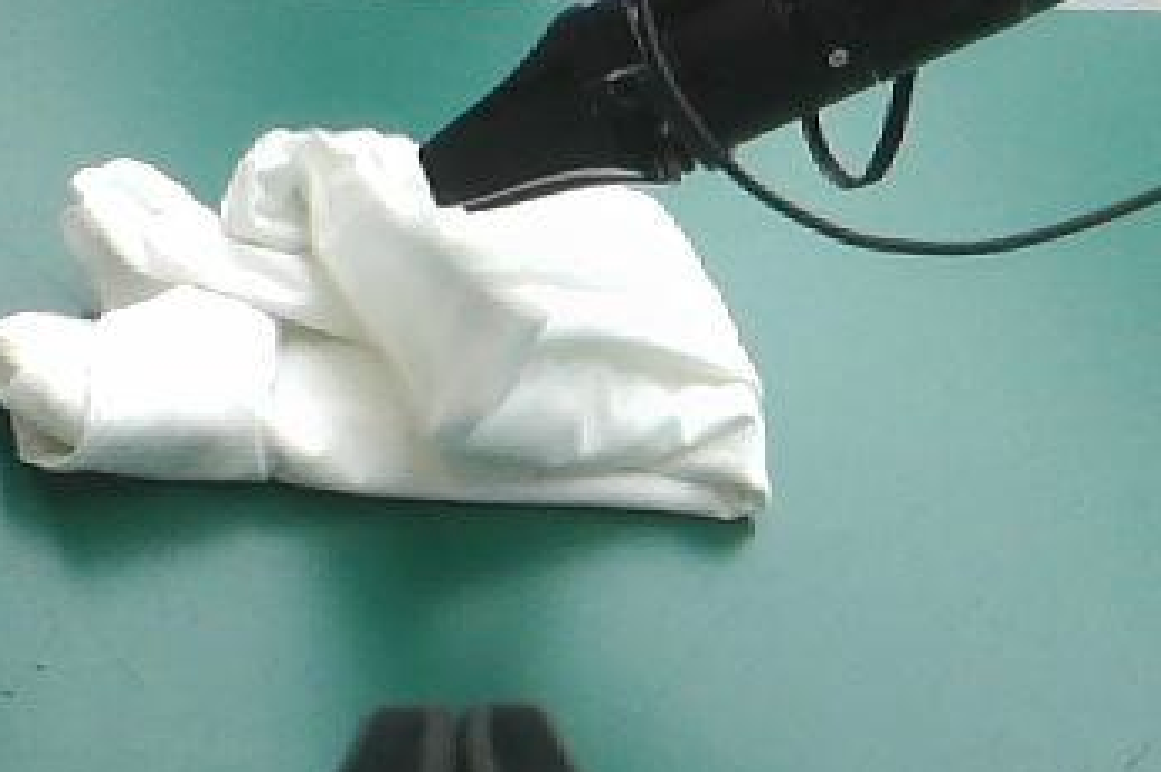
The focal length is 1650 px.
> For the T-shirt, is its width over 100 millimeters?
yes
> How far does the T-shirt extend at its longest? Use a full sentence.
A ruler laid along the T-shirt would read about 248 millimeters.
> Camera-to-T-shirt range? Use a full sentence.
The camera's distance to the T-shirt comes out to 574 millimeters.
